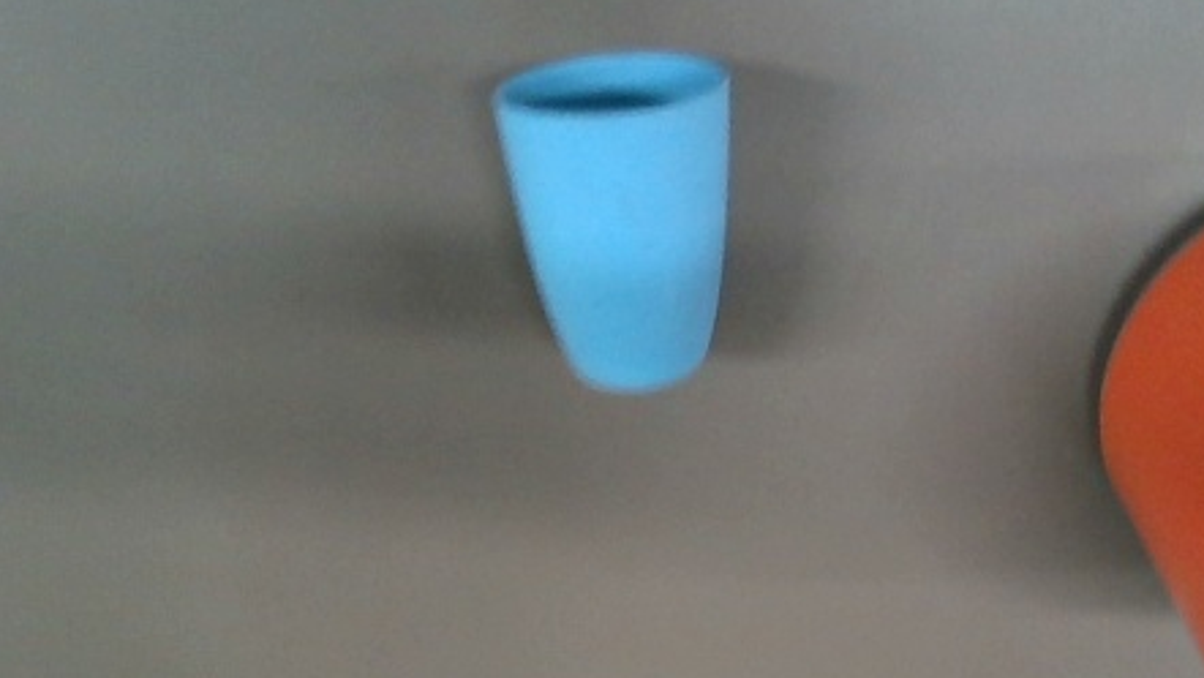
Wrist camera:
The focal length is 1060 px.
What gripper opening do I need for the light-blue cup? Use inches. Just the number. Answer: 2.7
The light-blue cup: how long? Use inches. Just the number. Answer: 4.7
For this image, determine the depth of the light-blue cup. Use inches. Just the number. Answer: 12.9
